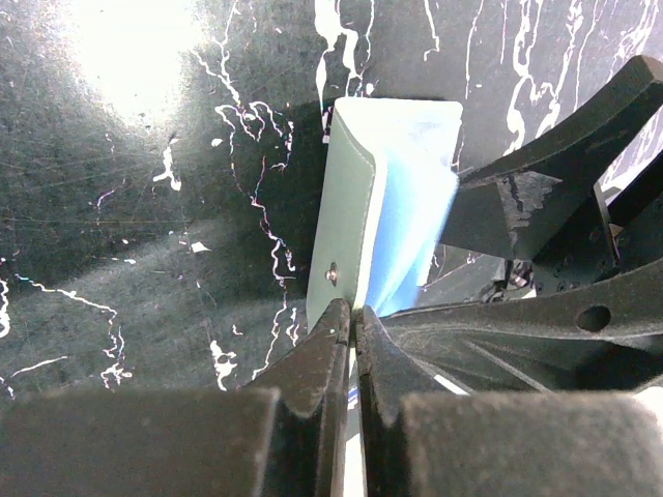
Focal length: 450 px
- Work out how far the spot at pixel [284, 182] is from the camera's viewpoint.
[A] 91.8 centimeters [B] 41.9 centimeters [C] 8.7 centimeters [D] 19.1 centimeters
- [D] 19.1 centimeters
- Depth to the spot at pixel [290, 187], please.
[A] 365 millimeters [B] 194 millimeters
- [B] 194 millimeters
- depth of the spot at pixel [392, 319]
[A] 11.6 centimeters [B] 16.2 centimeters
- [B] 16.2 centimeters
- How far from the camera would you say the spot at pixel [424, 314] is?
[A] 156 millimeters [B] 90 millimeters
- [A] 156 millimeters
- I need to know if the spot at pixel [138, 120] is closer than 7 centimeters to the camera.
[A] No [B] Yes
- [A] No
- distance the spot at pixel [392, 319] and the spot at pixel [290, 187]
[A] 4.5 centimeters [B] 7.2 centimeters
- [B] 7.2 centimeters
